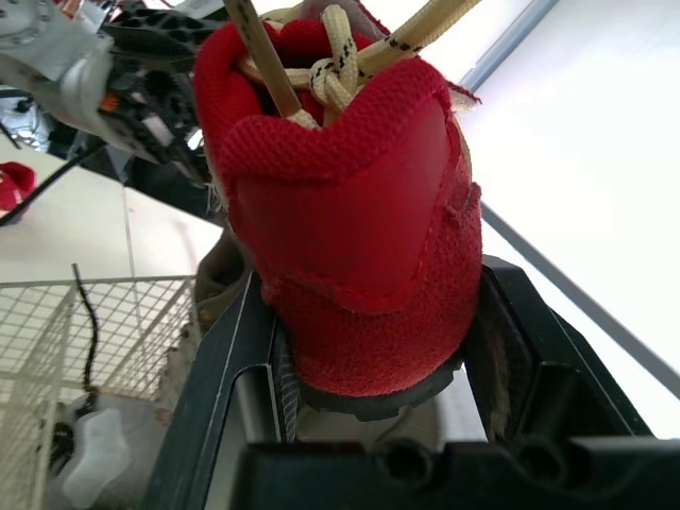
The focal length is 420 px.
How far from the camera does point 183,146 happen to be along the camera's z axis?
23.3 centimetres

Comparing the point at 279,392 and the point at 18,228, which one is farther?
the point at 18,228

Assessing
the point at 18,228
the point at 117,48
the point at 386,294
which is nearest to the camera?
the point at 386,294

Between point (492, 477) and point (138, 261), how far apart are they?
2.101ft

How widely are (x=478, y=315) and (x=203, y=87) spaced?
6.4 centimetres

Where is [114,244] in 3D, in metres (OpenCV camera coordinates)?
(-0.327, -0.020, 0.602)

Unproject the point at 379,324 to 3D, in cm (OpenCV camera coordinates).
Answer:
(0.7, 1.1, 6.9)

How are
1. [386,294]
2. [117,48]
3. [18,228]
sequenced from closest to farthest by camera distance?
[386,294], [117,48], [18,228]

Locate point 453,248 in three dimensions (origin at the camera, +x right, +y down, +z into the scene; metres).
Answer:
(0.019, -0.002, 0.068)

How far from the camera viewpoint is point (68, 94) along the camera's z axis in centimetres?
24.0

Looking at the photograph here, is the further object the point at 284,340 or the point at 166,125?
the point at 166,125

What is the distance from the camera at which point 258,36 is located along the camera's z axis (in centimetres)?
6.4

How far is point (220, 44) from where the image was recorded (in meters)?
0.069

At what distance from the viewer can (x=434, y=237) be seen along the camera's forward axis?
0.065 meters

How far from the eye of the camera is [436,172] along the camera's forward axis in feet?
0.202

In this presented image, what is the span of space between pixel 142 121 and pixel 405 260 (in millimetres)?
201

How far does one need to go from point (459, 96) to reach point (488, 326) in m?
0.041

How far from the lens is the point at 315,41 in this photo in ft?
0.238

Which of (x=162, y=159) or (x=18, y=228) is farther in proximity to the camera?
(x=18, y=228)

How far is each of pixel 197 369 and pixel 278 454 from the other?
0.064ft

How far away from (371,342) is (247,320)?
22 millimetres

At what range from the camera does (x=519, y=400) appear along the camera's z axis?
65 mm

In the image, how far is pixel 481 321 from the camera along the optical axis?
0.255 feet
